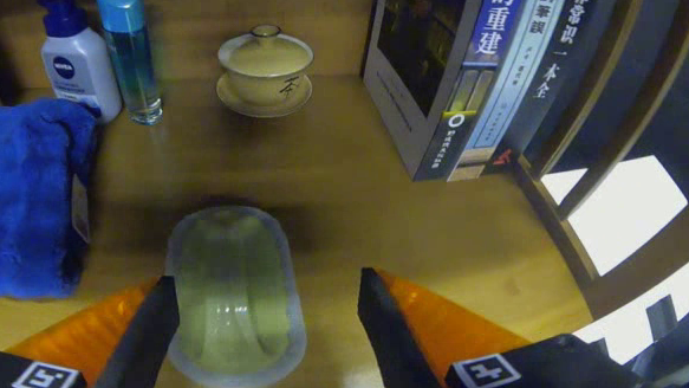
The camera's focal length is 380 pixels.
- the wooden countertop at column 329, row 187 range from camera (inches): 11.0
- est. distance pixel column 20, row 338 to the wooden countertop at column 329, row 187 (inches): 9.8
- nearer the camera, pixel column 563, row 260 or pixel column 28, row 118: pixel column 28, row 118
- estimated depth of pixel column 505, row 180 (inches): 11.8
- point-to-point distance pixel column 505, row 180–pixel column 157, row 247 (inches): 10.6
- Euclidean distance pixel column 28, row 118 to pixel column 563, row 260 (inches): 15.6
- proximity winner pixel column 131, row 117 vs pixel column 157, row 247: pixel column 157, row 247
